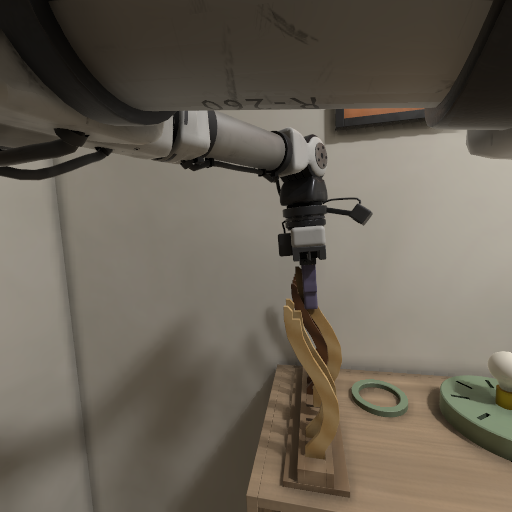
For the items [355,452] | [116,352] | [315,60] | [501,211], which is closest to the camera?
[315,60]

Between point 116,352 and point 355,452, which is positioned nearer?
point 355,452

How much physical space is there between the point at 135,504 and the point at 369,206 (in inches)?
45.77

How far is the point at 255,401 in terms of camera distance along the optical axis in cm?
72.3

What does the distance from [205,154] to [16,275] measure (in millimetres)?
719

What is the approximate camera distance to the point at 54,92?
7.9 centimetres

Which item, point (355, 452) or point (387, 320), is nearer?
point (355, 452)

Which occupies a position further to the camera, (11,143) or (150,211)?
(150,211)

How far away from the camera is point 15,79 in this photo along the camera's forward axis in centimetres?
7.1

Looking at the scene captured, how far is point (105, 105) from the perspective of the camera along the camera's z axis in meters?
0.081

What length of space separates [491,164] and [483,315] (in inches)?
12.93

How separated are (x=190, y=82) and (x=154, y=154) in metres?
0.149

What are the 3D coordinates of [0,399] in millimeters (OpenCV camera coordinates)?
(-620, 348, 633)

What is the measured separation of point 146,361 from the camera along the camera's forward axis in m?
0.781

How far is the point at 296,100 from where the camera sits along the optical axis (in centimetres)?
6.8

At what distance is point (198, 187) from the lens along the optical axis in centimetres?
68.7

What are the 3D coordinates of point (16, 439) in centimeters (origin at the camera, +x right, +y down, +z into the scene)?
(-61.1, 46.8, 66.6)

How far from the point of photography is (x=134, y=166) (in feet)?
2.356

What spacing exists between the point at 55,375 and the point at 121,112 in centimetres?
96.2

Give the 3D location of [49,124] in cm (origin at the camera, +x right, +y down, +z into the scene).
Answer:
(-7.3, -4.6, 9.2)

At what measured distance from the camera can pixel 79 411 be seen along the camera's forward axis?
2.777 feet

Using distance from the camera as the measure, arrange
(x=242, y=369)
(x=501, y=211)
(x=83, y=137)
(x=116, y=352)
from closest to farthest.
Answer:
1. (x=83, y=137)
2. (x=501, y=211)
3. (x=242, y=369)
4. (x=116, y=352)

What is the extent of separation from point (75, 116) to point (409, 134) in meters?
0.667
